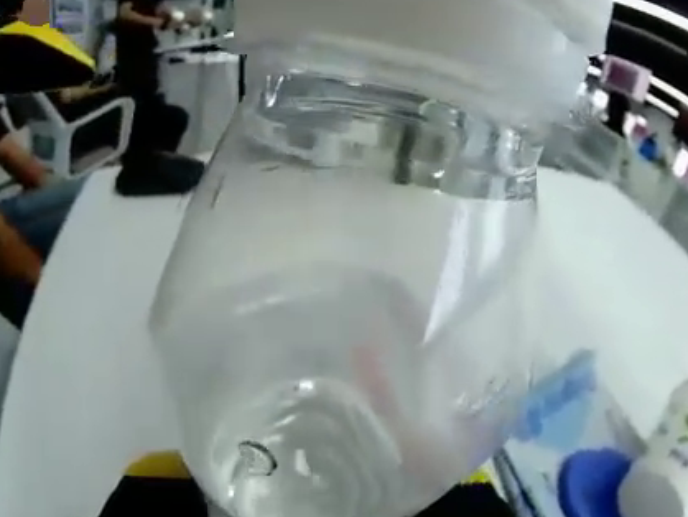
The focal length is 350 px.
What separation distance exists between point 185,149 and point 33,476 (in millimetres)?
1717

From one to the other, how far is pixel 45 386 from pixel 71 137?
49.88 inches

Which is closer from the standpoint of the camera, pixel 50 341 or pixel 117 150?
pixel 50 341

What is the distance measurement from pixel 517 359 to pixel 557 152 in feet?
9.21

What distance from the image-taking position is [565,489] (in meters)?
0.13

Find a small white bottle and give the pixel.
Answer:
(687, 448)

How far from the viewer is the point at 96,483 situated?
104 mm

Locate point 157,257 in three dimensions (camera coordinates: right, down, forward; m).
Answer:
(-0.140, -0.003, 0.237)

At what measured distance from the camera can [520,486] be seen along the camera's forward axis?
13.6 centimetres

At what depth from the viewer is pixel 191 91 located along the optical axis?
4.583 ft

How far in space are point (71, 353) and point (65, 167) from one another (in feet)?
4.25

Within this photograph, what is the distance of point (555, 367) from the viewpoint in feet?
0.70

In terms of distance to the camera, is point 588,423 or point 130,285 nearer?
point 588,423

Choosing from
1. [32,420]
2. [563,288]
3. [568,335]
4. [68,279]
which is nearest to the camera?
[32,420]

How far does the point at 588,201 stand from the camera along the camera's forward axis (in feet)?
1.83

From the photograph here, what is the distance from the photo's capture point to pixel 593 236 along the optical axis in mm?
425

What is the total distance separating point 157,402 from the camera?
14.8 cm

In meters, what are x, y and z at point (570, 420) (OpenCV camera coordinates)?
(0.147, 0.095, 0.168)
